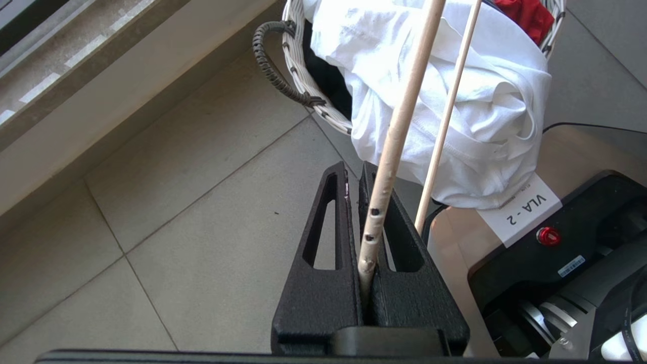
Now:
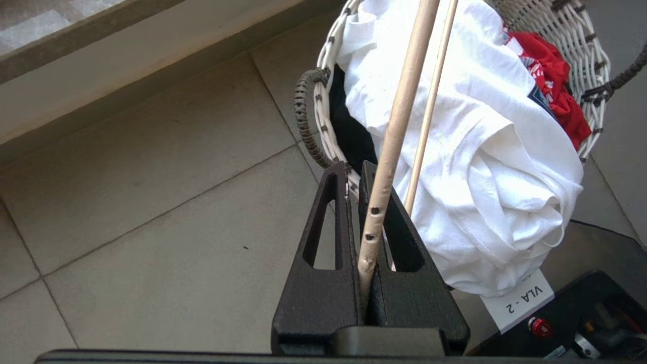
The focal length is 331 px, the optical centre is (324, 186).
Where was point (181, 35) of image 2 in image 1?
[196, 36]
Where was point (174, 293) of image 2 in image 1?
[222, 260]
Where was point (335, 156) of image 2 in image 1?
[305, 91]
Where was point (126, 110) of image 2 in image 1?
[169, 111]
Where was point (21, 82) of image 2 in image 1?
[87, 93]
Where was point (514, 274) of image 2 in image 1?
[499, 178]
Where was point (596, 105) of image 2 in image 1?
out of view
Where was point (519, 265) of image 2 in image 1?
[504, 168]
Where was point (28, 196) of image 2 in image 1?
[108, 191]
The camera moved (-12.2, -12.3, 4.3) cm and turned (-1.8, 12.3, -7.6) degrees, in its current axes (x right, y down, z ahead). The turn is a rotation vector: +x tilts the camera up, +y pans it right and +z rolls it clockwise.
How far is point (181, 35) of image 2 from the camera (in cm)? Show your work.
In image 1: (196, 36)
Lens distortion: small
Without the rotation = (196, 36) rotated by (1.8, -12.3, 7.6) degrees = (128, -17)
Shift in x = 128 - 181 = -53 px
Pixels from centre = 128 - 324 = -196 px
Depth = (focal length · move right - pixels from centre · move ahead) / shift = (331 · (-12.2) - (-196) · 4.3) / (-53) = (-4038.2 - (-842.8)) / (-53) = -3195.4 / (-53) = 60.3 cm
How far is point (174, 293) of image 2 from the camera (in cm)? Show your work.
In image 1: (222, 260)
Lens distortion: small
Without the rotation = (222, 260) rotated by (1.8, -12.3, 7.6) degrees = (129, 236)
Shift in y = 236 - 293 = -57 px
Pixels from centre = 236 - 186 = 50 px
Depth = (focal length · move down - pixels from centre · move ahead) / shift = (331 · (-12.3) - 50 · 4.3) / (-57) = (-4071.3 - 215) / (-57) = -4286.3 / (-57) = 75.2 cm
